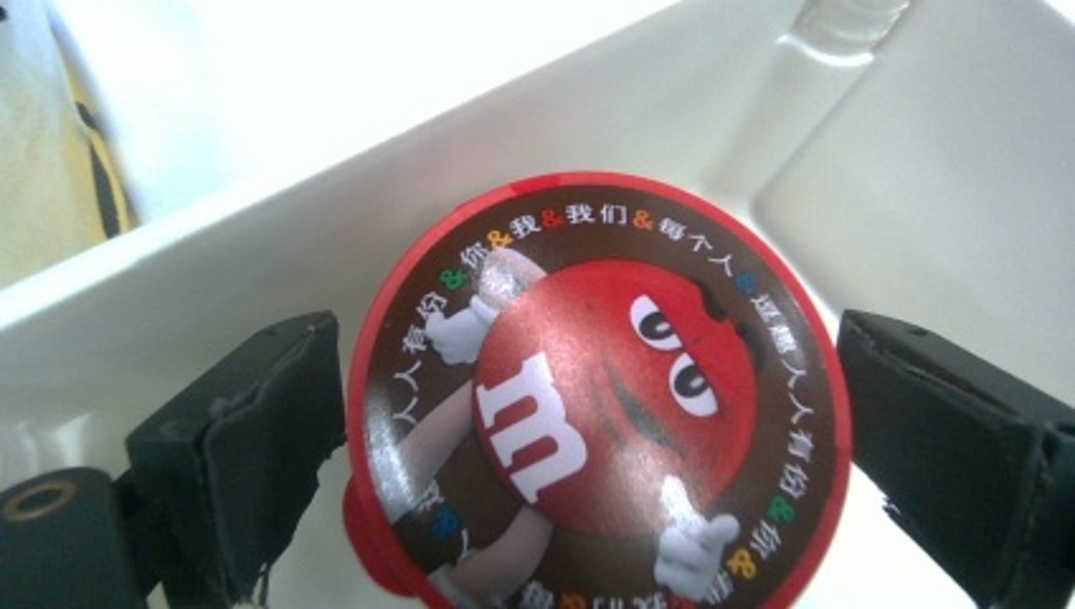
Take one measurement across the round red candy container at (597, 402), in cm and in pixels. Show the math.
Actual span ≈ 6.3 cm
Opposite edges: (351, 389), (843, 389)
Apparent span = 843 − 351 = 492 px
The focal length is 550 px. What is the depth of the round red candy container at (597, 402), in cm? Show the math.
Depth = focal length × actual span / apparent span = 550 × 6.3 / 492 = 7.0 cm
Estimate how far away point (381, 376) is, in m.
0.07
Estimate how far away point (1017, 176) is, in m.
0.11
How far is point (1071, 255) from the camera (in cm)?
10.7
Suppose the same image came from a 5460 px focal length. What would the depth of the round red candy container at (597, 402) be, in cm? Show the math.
Depth = focal length × actual span / apparent span = 5460 × 6.3 / 492 = 69.9 cm
